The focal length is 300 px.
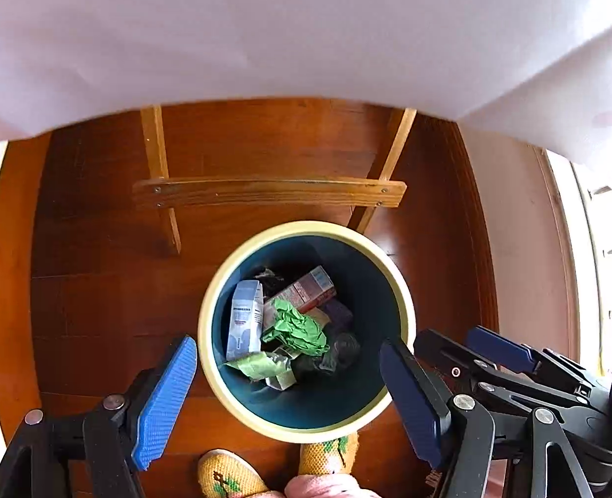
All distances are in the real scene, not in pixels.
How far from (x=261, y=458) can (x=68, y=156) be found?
2.704 ft

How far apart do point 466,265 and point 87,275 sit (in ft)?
2.898

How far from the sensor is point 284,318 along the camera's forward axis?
0.439 metres

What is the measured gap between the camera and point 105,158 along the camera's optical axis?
1.866ft

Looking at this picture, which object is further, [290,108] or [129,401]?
[290,108]

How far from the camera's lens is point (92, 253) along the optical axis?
51.6 cm

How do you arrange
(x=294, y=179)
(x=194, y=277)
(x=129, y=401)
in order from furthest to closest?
(x=194, y=277) > (x=294, y=179) > (x=129, y=401)

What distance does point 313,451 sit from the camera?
503mm

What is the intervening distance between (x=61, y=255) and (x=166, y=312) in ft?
0.913

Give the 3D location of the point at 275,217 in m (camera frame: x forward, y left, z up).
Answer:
(0.622, 0.062, 0.065)

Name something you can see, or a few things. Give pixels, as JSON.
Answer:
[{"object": "white cloth", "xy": [250, 15]}, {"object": "white carton", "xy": [244, 321]}, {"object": "bin", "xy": [404, 316]}]

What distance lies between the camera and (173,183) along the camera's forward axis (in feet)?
1.172

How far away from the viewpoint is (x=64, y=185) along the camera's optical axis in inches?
20.78

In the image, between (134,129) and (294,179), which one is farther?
(134,129)

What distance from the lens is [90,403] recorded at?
1.471ft

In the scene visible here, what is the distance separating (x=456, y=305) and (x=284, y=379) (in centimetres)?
46.8

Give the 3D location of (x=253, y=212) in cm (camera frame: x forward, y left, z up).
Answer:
(61.5, 10.7, 7.4)

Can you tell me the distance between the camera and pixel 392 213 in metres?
0.682
